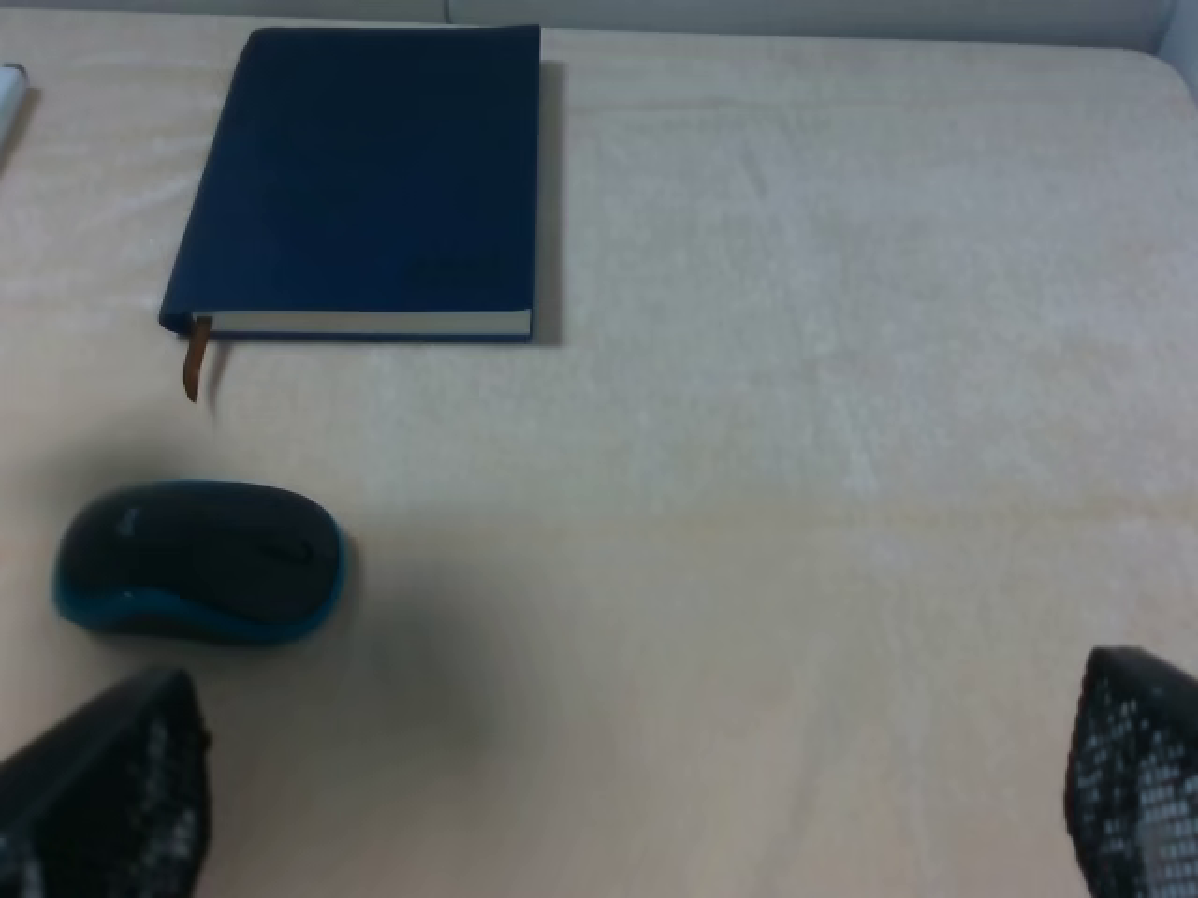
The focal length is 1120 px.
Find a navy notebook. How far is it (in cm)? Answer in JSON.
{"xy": [364, 206], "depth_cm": 51.7}
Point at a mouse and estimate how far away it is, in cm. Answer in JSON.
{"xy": [221, 562], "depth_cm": 37.6}
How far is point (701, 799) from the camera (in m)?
0.370
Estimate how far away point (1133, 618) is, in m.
0.416
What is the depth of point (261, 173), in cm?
53.1
